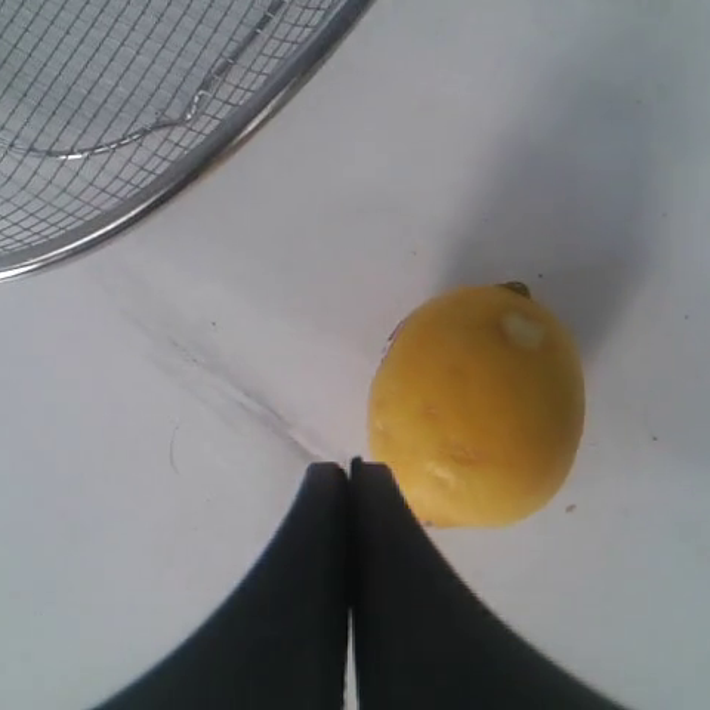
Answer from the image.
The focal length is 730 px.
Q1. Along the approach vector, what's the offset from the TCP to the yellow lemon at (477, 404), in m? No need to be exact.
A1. About 0.06 m, forward only.

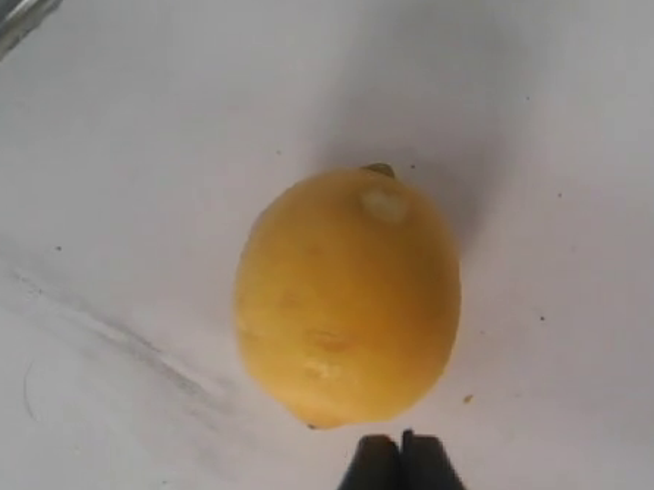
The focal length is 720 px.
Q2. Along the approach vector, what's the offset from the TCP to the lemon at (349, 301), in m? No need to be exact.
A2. About 0.05 m, forward only.

